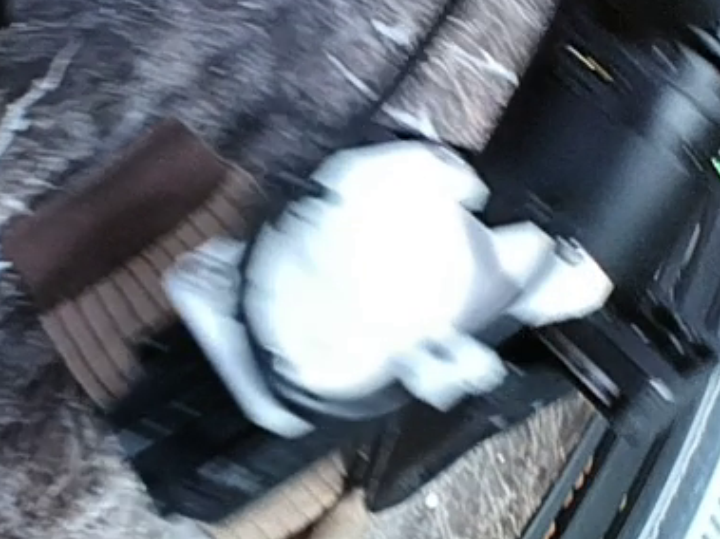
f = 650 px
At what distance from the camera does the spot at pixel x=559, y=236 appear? 125 mm
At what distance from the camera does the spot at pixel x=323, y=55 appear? 244 mm
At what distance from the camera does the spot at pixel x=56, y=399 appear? 173 mm
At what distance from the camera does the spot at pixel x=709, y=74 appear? 112 mm
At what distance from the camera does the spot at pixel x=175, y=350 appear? 108 mm
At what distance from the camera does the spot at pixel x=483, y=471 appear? 231 mm
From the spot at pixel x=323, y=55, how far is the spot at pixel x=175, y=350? 168 mm
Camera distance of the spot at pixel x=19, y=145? 184 mm
